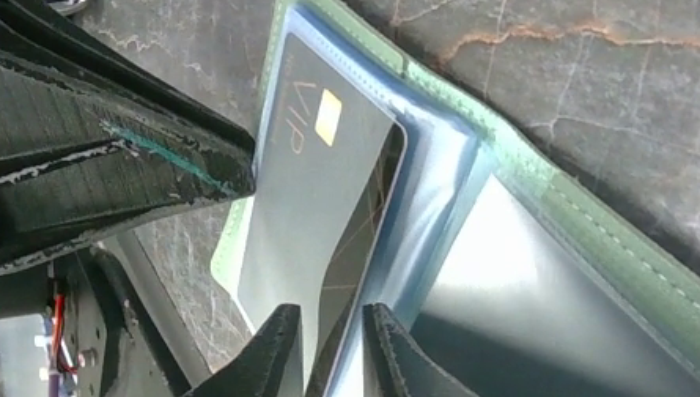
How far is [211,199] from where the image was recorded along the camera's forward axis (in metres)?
0.19

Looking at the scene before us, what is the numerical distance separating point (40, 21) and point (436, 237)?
0.12 m

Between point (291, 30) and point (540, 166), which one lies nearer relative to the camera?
point (540, 166)

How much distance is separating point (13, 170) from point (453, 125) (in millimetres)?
112

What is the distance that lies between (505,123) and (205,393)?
72 mm

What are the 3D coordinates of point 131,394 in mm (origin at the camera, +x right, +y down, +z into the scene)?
(-106, 95, 320)

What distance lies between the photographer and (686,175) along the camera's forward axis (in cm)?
10.1

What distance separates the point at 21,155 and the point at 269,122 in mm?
64

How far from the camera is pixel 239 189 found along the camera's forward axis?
188 mm

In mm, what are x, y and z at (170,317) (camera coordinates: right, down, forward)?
(-78, 52, 291)

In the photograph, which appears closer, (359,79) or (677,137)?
(677,137)

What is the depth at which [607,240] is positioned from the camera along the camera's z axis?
109 millimetres

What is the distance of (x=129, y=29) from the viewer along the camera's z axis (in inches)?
11.69

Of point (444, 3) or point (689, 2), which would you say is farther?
point (444, 3)

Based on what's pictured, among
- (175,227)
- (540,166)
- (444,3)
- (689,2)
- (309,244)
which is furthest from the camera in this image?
(175,227)

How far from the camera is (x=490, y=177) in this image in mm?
129

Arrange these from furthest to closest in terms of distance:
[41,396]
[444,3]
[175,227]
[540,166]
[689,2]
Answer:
1. [41,396]
2. [175,227]
3. [444,3]
4. [540,166]
5. [689,2]

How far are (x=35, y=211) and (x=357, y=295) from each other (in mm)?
93

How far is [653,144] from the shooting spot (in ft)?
0.35

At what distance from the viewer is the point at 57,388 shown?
17.27 inches

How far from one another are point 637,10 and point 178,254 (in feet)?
0.67

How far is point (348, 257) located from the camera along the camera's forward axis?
0.496ft

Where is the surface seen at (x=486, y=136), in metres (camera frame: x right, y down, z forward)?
(0.026, -0.011, 0.130)
